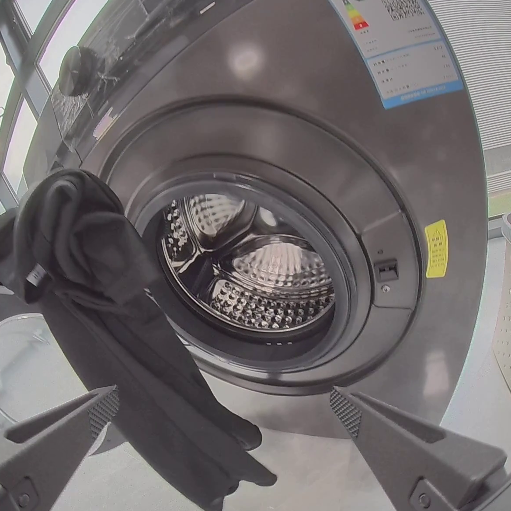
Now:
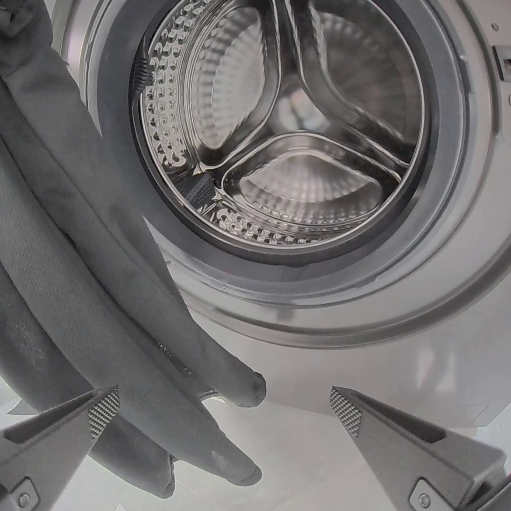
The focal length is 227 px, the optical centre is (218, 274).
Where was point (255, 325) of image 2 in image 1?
[251, 381]
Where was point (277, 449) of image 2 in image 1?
[277, 463]
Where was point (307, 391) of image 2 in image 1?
[293, 419]
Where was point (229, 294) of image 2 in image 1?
[232, 365]
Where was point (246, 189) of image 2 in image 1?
[237, 266]
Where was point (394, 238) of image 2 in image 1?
[319, 345]
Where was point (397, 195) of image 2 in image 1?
[330, 308]
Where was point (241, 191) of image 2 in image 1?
[234, 267]
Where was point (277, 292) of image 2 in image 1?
[261, 365]
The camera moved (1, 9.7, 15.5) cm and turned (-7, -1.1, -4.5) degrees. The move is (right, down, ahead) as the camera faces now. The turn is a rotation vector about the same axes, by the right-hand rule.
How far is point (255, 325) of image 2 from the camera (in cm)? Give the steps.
In image 1: (251, 381)
Lens distortion: too large to triangulate
Depth by eye ≈ 28.0 cm
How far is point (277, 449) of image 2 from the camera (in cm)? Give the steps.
In image 1: (277, 463)
Lens distortion: too large to triangulate
Depth by eye ≈ 35.0 cm
